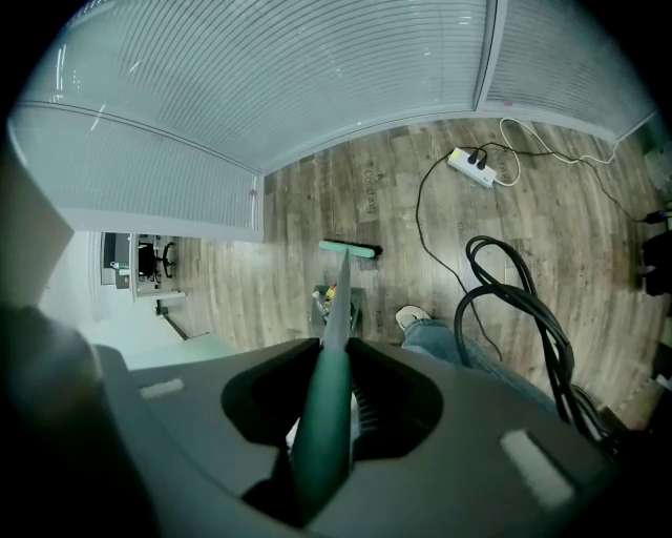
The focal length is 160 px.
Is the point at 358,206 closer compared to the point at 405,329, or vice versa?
the point at 405,329

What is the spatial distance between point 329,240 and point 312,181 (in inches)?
14.29

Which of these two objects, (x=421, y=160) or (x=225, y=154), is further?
(x=225, y=154)

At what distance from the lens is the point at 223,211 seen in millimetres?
756

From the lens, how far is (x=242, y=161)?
824 millimetres

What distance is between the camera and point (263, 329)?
3.375ft

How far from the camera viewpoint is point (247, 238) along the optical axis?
899mm

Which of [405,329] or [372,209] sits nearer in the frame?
[405,329]

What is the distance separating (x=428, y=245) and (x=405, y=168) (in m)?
0.36

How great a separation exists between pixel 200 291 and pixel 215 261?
0.62 metres

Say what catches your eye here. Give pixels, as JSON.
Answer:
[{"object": "green broom handle", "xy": [335, 316]}]

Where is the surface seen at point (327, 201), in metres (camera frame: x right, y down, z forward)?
(-0.051, -0.326, 0.796)

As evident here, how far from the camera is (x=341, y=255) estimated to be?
2.505 ft

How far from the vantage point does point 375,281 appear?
696mm

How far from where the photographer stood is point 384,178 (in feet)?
2.19

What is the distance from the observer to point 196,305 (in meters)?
1.62

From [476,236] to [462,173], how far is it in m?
0.28

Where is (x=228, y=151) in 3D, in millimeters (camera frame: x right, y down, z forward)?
(-635, -656, 708)
